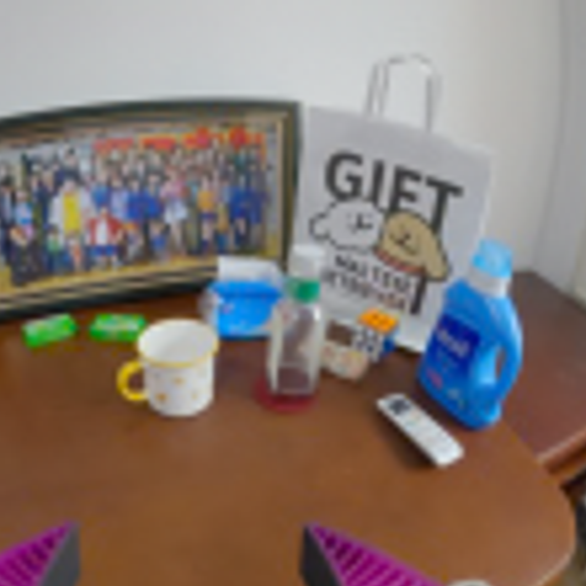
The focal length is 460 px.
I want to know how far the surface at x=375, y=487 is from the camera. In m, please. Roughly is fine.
0.49 meters.
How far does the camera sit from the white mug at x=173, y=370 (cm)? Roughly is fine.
50 centimeters.
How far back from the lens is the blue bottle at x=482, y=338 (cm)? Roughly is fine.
57 centimeters.
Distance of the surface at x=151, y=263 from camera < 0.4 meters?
Nope.
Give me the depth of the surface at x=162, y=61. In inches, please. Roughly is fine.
28 inches.
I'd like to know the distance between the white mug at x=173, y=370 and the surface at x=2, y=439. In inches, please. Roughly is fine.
9 inches.
